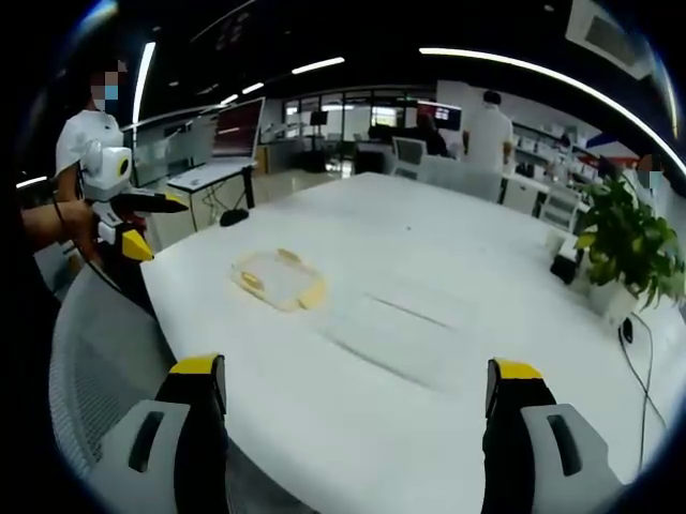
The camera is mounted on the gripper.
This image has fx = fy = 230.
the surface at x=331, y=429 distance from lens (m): 0.19
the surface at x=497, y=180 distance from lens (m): 0.93
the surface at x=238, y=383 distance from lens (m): 0.22
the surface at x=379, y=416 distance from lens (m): 0.20
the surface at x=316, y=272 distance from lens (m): 0.42
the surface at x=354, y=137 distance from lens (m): 4.87
